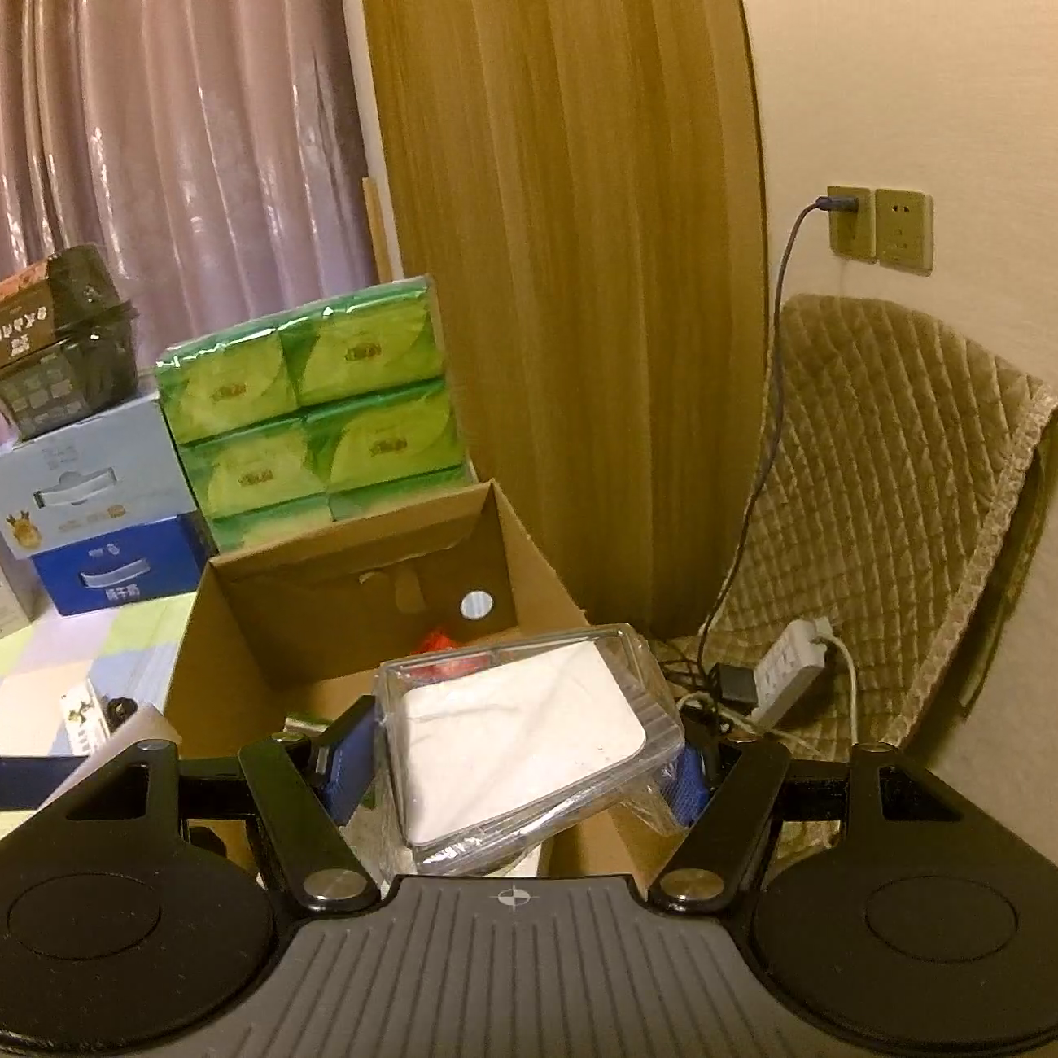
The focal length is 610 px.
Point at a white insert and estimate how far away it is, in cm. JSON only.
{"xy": [498, 740], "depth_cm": 12.2}
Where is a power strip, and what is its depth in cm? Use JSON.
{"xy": [788, 670], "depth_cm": 67.2}
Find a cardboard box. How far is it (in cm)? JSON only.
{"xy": [109, 472], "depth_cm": 51.5}
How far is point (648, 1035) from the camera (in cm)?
3.7
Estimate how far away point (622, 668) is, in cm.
13.2
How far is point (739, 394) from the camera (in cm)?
84.6
